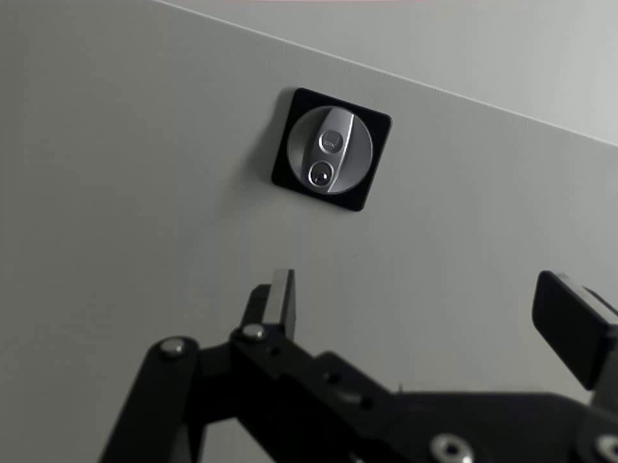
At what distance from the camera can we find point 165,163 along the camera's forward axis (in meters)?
0.43

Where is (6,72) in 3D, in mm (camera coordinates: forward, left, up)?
(437, 291, 154)

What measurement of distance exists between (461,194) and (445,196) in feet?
0.04

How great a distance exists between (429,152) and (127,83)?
29.2 cm

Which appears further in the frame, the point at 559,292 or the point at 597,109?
the point at 597,109

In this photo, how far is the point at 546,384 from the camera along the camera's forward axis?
0.41 m

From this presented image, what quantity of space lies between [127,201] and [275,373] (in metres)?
0.39

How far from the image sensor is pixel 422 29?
0.41 m

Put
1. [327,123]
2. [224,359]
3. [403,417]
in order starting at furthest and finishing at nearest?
1. [327,123]
2. [224,359]
3. [403,417]

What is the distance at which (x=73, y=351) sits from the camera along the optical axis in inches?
18.41

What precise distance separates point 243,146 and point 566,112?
303mm

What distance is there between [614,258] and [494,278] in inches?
4.13

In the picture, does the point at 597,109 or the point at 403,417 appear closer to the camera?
the point at 403,417

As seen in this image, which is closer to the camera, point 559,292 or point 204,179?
point 559,292

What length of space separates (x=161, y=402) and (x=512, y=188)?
374 mm

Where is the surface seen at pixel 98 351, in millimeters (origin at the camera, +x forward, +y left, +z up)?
(465, 217, -124)

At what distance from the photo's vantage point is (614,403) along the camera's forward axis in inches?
3.15

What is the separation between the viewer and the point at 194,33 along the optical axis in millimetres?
412

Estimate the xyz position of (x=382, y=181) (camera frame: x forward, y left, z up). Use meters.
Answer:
(0.404, -0.068, 0.046)

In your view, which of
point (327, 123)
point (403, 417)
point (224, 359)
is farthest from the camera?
point (327, 123)

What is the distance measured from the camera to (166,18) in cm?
41.4

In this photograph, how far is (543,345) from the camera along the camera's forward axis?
0.40 m

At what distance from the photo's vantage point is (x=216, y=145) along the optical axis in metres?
0.42
